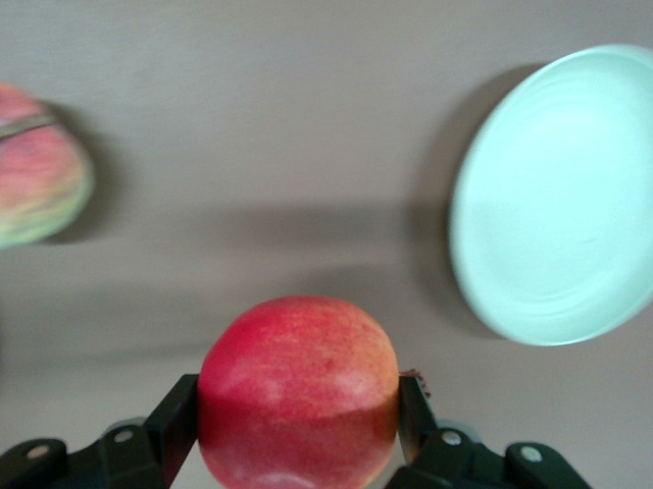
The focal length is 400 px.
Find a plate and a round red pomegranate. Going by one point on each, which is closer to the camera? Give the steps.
Plate: at (552, 216), depth ≈ 31.9 cm
Round red pomegranate: at (298, 386), depth ≈ 12.8 cm
Comparison: 12.8 < 31.9
Answer: round red pomegranate
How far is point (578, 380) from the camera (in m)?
0.379
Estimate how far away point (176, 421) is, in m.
0.125
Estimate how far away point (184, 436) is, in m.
0.133
